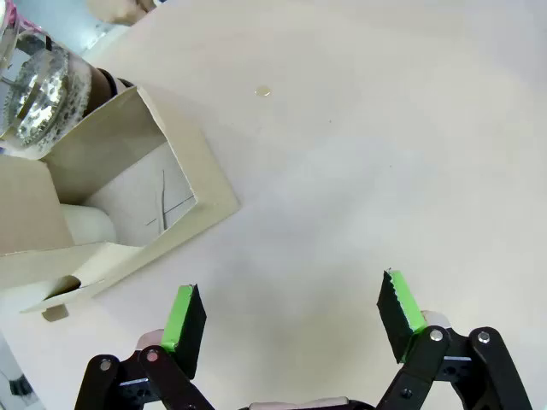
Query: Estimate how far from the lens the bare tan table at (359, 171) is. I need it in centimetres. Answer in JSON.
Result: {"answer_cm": 23.6}
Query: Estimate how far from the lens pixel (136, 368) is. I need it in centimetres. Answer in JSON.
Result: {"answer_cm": 8.6}
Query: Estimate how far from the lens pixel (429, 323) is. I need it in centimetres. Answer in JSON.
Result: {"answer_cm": 9.6}
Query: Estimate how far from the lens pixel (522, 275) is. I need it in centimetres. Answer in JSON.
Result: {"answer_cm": 21.1}
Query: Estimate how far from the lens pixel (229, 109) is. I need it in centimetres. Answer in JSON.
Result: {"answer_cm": 25.2}
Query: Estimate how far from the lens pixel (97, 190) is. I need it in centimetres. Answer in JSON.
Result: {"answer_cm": 26.4}
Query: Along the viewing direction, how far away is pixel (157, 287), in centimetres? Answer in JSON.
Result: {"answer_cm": 25.2}
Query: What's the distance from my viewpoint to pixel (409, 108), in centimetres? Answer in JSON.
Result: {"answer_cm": 23.3}
